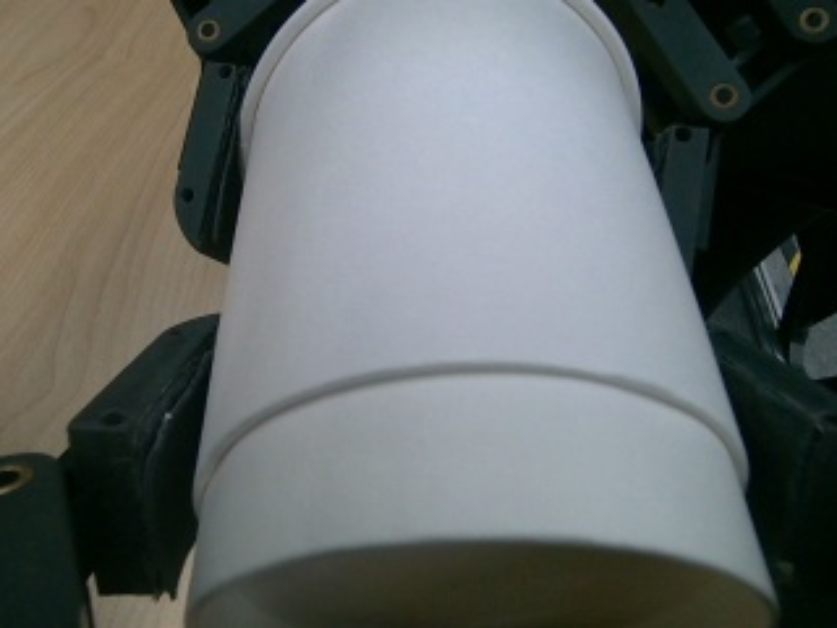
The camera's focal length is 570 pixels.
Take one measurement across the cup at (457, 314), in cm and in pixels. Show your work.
Actual size ~ 6.0 cm
Edge pixels: (223, 314), (699, 314)
Size in the image = 699 - 223 = 476 px
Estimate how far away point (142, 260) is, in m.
0.29
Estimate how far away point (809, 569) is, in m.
0.07
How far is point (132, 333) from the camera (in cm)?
26.1
